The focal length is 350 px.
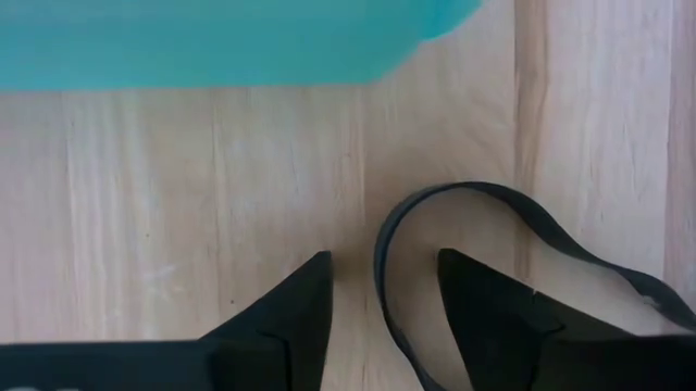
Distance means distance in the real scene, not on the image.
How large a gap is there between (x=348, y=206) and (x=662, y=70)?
107 mm

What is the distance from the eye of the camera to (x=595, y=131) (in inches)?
4.31

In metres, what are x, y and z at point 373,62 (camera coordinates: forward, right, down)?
(0.108, 0.007, -0.042)

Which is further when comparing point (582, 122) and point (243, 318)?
point (582, 122)

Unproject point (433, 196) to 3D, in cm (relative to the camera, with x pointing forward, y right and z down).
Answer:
(11.1, 2.6, -0.1)

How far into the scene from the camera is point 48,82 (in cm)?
10.9

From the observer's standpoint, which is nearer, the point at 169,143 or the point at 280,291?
the point at 280,291

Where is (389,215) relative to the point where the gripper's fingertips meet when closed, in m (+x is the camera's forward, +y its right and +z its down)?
(0.001, 0.002, -0.014)

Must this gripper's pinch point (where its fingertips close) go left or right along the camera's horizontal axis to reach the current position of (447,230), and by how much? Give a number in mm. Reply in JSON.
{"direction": "right", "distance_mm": 20}

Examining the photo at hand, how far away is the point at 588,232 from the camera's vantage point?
0.11 meters

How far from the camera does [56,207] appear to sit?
111 millimetres

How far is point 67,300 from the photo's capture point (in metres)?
0.11

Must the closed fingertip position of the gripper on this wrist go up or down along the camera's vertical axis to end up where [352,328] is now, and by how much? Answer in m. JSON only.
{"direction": "down", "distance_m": 0.022}

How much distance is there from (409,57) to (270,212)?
0.213 feet

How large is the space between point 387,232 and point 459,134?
3.8 cm

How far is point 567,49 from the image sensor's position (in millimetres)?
108

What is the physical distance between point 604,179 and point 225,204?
120 millimetres

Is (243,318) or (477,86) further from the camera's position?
(477,86)

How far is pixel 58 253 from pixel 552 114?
164 millimetres

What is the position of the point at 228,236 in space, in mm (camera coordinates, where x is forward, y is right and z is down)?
(111, -39, 12)

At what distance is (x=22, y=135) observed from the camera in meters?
0.11

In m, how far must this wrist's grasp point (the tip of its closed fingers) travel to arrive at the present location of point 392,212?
0.01

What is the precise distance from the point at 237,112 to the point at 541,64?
95mm

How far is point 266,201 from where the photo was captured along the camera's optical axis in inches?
4.35

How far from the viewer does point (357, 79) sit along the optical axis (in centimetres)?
10.9
